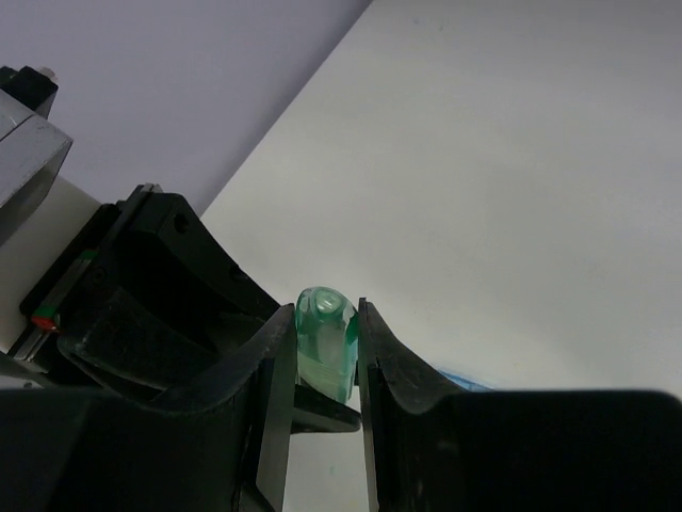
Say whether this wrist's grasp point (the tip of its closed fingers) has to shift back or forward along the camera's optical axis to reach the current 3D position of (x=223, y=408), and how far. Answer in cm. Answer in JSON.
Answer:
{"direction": "back", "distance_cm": 8.6}

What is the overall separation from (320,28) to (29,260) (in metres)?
0.680

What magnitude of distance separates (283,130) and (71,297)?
0.549 meters

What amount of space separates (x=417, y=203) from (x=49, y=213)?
36.0 centimetres

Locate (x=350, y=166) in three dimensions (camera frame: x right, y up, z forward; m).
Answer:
(0.009, 0.114, 0.523)

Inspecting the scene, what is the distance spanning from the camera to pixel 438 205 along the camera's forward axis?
0.430m

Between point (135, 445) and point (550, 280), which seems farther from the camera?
point (550, 280)

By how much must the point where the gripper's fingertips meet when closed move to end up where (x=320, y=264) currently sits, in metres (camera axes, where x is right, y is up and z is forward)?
(-0.021, 0.014, 0.338)

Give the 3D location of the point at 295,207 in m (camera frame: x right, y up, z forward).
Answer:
(-0.062, 0.067, 0.549)

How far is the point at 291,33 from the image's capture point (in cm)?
66.5

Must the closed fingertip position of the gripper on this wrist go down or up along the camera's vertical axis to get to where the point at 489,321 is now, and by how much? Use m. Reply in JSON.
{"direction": "down", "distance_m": 0.034}

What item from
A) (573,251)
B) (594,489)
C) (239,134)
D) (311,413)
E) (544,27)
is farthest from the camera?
(239,134)

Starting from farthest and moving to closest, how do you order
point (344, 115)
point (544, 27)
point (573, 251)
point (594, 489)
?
point (344, 115), point (544, 27), point (573, 251), point (594, 489)

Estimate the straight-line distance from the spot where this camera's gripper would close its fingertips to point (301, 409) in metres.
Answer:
0.044

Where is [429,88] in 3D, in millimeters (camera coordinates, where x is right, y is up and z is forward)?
(104, 204, 501)

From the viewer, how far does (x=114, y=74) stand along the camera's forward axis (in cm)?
56.3

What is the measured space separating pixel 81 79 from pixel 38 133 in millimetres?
550

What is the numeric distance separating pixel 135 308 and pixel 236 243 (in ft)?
1.528

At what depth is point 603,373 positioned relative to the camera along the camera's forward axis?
0.976 ft

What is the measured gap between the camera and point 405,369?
87 mm

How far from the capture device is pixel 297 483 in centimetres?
39.5

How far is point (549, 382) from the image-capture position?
31.4cm

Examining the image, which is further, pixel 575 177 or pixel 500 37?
pixel 500 37

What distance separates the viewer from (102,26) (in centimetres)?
52.9

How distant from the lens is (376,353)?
0.097 metres

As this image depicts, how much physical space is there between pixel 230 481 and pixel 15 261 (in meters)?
0.102

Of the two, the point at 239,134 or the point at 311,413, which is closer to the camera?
the point at 311,413
